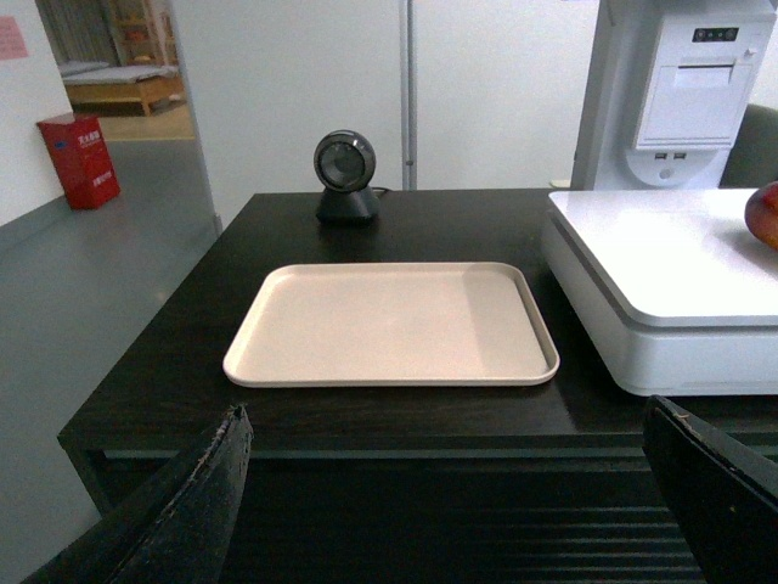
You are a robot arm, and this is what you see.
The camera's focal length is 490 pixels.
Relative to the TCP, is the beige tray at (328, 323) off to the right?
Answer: No
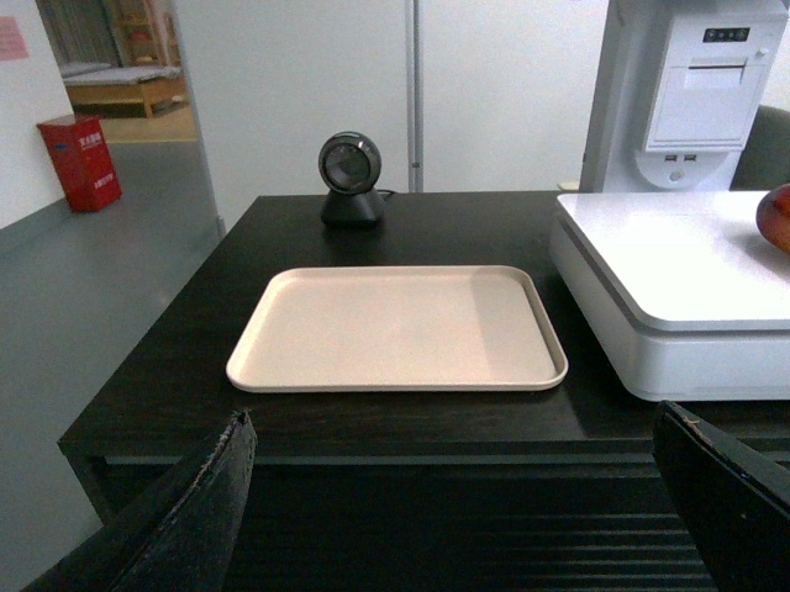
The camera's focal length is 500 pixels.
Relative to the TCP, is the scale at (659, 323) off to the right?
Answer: Yes
